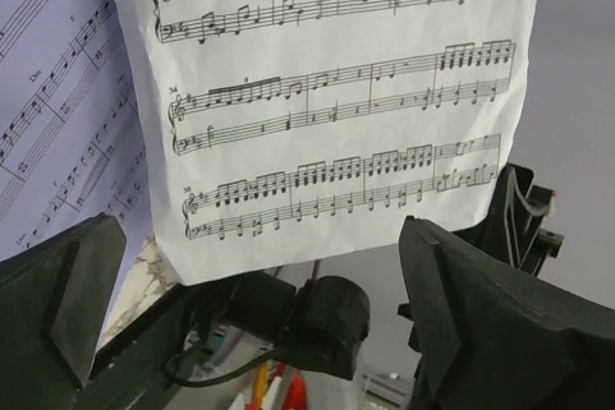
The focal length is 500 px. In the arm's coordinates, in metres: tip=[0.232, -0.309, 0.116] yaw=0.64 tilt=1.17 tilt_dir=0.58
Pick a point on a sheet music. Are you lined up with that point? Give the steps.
Sheet music: pixel (325, 5)
Where the gripper would land if it went straight down: (5, 132)
Gap right in the image ≈ 0.111 m
Gap up in the image ≈ 0.000 m
Image right, in the arm's axes = (cos(yaw), sin(yaw)) = (cos(0.64), sin(0.64)) = (0.802, 0.597)
Image up, in the arm's axes = (-sin(yaw), cos(yaw)) = (-0.597, 0.802)
Move = gap right × image right + gap up × image up = 0.111 × (0.802, 0.597) + 0.000 × (-0.597, 0.802) = (0.089, 0.066) m
New position = tip + move = (0.232, -0.309) + (0.089, 0.066) = (0.321, -0.243) m
Length of the move = √(0.089² + 0.066²) = 0.111 m
Lined up (within 0.02 m)? 0.111 ≥ 0.02, so no
